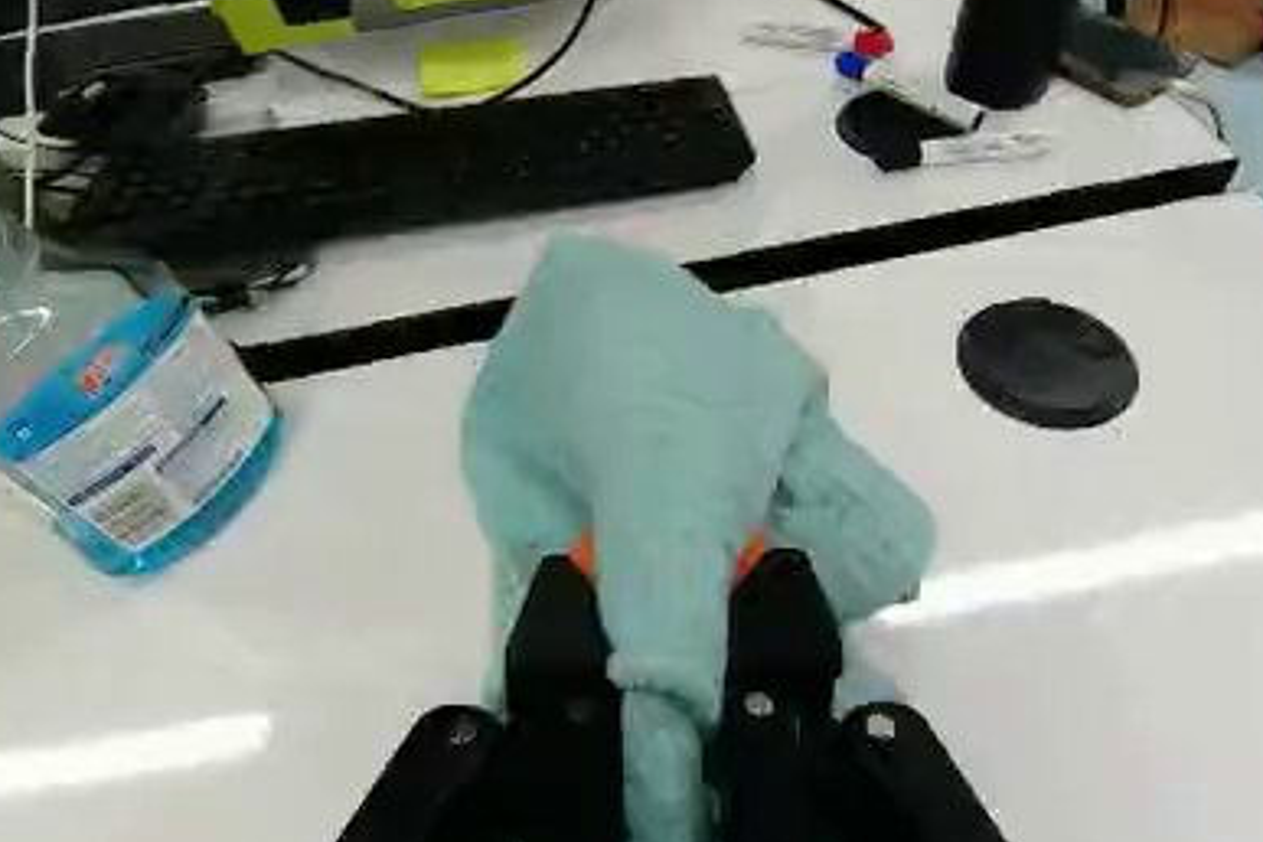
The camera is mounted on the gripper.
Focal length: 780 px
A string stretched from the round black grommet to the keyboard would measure 37.6 centimeters.
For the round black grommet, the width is 9.2 centimeters.
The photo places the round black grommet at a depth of 41.3 centimeters.
